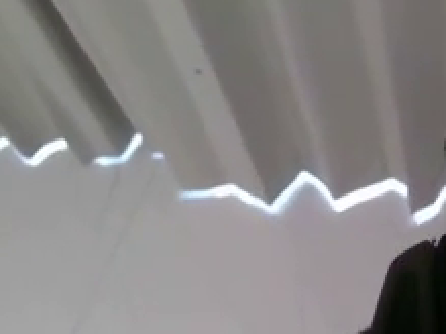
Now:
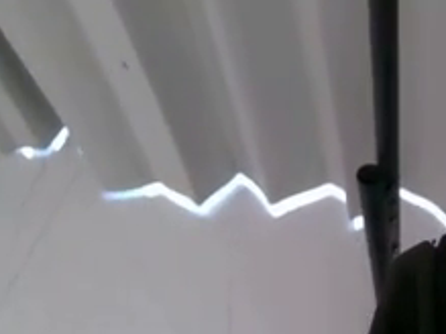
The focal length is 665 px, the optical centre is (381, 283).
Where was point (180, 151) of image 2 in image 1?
[250, 151]
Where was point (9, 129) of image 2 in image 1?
[88, 139]
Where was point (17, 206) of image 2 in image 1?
[95, 216]
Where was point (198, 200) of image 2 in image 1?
[268, 199]
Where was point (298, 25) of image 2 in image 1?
[356, 22]
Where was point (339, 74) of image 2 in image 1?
[397, 67]
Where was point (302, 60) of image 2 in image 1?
[361, 56]
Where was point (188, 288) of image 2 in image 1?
[260, 284]
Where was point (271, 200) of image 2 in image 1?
[335, 196]
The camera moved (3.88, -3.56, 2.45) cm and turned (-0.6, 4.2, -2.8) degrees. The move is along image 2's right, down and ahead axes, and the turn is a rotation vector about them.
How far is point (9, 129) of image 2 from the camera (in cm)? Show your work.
Same point in image 1: (88, 139)
Lens distortion: too large to triangulate
Estimated depth ≈ 150.6 cm
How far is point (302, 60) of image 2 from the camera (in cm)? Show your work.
Same point in image 1: (361, 56)
Lens distortion: small
Without the rotation = (361, 56) rotated by (0.6, -4.2, 2.8) degrees = (323, 45)
Shift in x = 323 − 302 = 21 px
Pixels from centre = 323 − 381 = -58 px
Depth = (focal length × move right − pixels from centre × move ahead) ÷ shift = (665 × 3.88 − (-58) × 2.45) ÷ 21 = (2580.2 − (-142.1)) ÷ 21 = 2722.3 ÷ 21 = 129.6 cm
